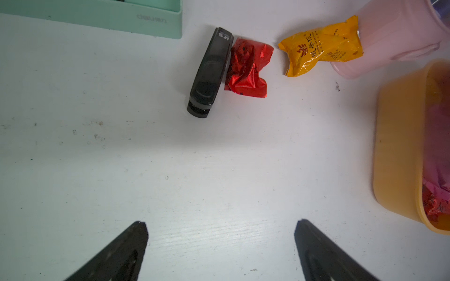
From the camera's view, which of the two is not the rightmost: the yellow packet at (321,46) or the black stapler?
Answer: The black stapler
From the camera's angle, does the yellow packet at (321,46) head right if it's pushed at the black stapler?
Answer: No
